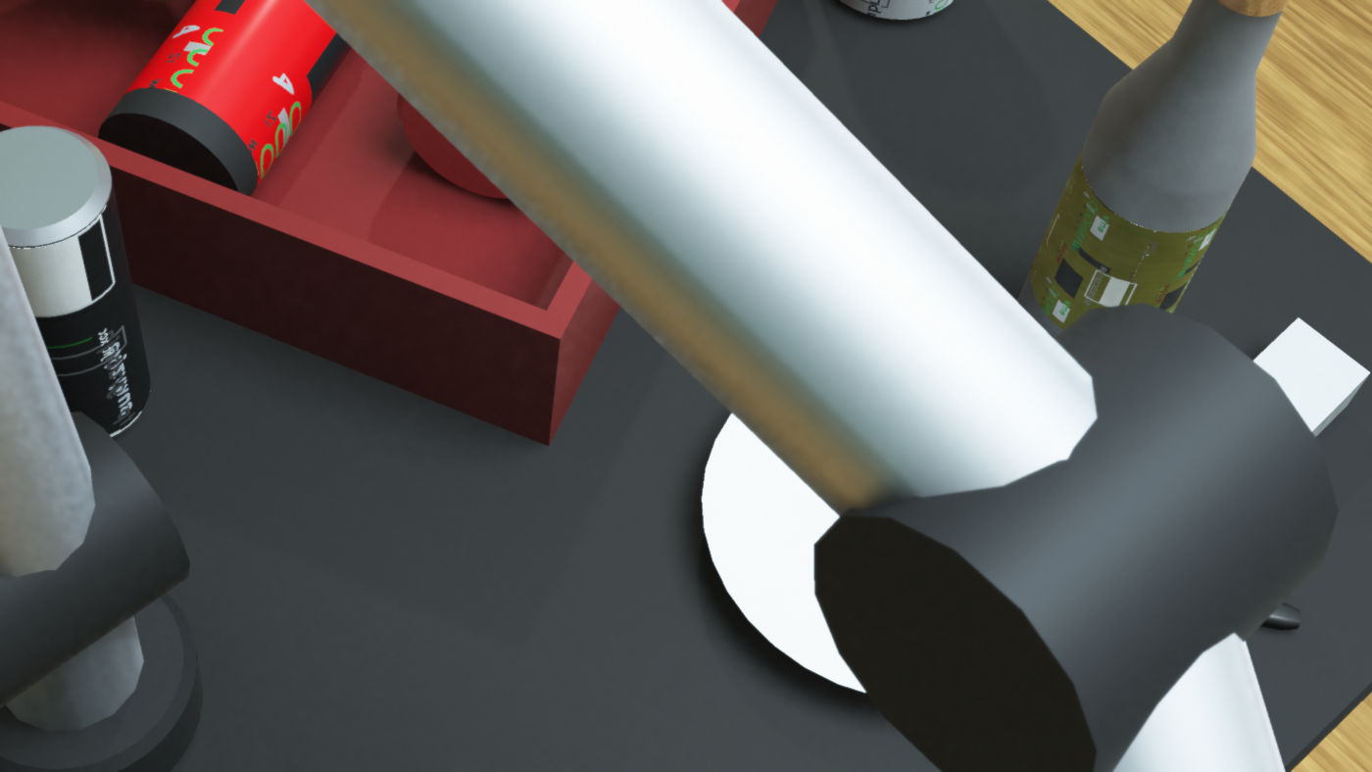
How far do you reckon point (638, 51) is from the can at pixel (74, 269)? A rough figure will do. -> ~0.42 metres
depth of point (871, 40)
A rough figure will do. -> ~0.95 metres
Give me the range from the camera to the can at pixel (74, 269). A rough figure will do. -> ~0.69 metres
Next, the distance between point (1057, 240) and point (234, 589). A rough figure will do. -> ~0.35 metres
